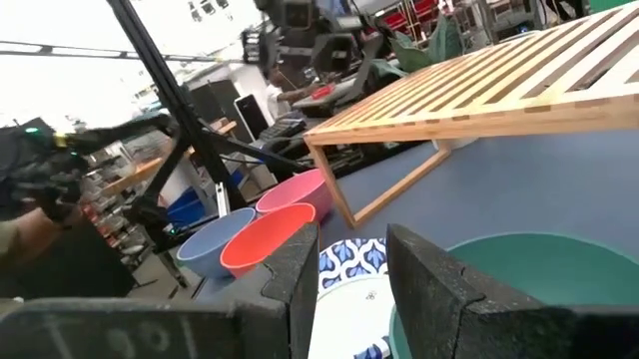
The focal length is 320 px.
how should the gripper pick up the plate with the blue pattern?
Grip it gently by the rim and keep it level, since it could be breakable.
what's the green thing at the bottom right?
a green bowl
Depth difference? the point at 447,86 vs. the green bowl at 555,267. Report lengths in cm. Tell me briefly.
The gap is 10.9 centimeters.
What's the depth of the point at 22,101 in this frame, in cm? Tell me briefly.
Close to 260.5 centimeters.
From where the camera stands, is the point at 573,190 or the point at 293,268 closer? Tell me briefly.
That would be the point at 293,268.
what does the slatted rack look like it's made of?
It looks like light-colored wood.
